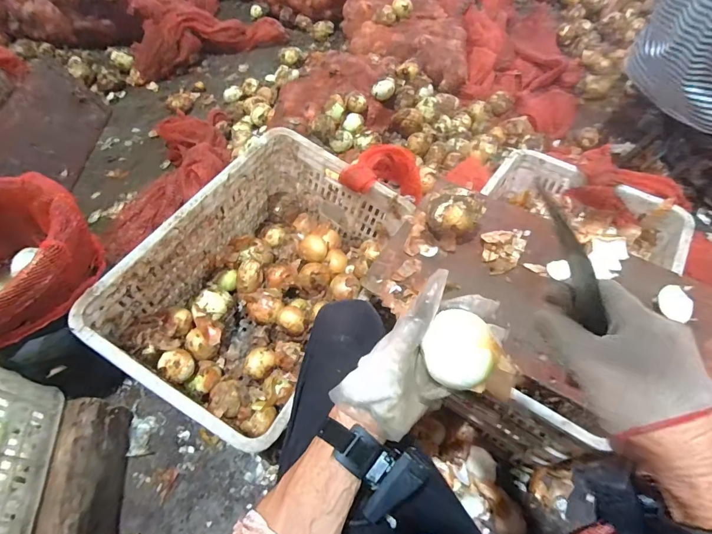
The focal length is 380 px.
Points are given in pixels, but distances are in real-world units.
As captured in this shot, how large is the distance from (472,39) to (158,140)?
124.3cm

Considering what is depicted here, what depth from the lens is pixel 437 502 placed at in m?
0.427

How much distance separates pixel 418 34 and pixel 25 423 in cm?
150.0

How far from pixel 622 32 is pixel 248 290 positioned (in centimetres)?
174.0

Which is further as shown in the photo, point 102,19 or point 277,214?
point 102,19

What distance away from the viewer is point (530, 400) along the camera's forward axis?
527mm

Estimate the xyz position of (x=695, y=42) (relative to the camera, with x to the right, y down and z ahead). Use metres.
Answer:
(0.693, -0.459, 0.777)

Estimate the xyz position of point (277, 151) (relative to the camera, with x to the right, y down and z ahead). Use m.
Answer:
(-0.170, -0.252, 0.827)

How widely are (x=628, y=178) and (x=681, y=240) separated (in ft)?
0.644

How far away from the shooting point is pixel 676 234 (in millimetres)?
717

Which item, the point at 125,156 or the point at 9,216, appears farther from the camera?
the point at 125,156

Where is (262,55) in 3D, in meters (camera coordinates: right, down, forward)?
(-0.410, -0.928, 1.671)

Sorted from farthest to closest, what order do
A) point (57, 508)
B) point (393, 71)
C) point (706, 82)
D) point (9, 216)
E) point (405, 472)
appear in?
point (393, 71), point (706, 82), point (9, 216), point (57, 508), point (405, 472)

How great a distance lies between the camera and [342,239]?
3.129 ft

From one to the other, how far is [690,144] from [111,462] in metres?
1.604

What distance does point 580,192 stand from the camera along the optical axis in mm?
798

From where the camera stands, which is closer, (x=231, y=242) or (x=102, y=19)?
(x=231, y=242)

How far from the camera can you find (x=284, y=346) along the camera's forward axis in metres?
0.786

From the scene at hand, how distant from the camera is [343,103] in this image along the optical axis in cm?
112.8

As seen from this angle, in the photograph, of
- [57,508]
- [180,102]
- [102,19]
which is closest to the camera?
[57,508]

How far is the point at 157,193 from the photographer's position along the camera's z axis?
1.116 m

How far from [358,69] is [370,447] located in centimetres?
116.2

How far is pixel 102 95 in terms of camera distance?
1.470m
